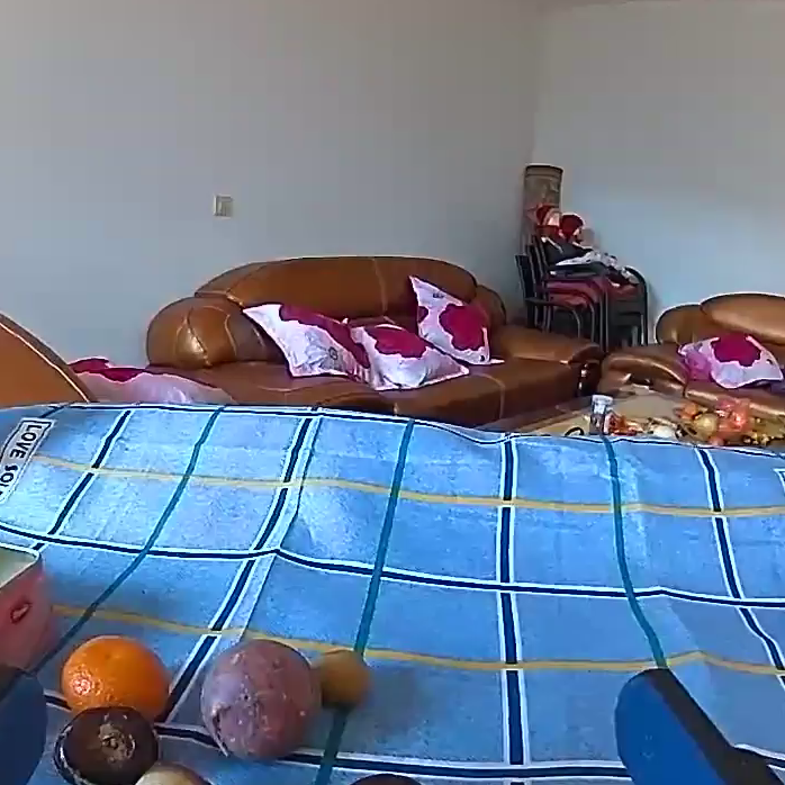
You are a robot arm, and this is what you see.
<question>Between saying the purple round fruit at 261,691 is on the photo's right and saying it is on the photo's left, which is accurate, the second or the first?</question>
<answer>the second</answer>
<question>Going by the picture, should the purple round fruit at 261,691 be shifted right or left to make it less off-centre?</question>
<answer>right</answer>
